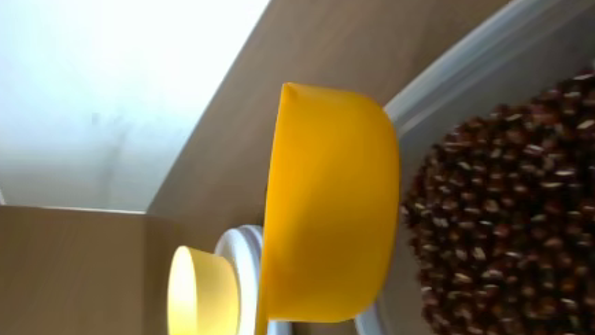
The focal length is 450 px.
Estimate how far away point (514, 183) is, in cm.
16.2
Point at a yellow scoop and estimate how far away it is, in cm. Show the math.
Location: (332, 181)
Edges: (266, 215), (396, 228)
Span in the image = sqrt((396 - 266)^2 + (228 - 215)^2) = 131 px
Real span ≈ 3.1 cm
Depth = focal length * real span / span in the image = 450 * 3.1 / 131 = 10.6 cm
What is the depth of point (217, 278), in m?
0.414
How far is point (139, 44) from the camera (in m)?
0.583
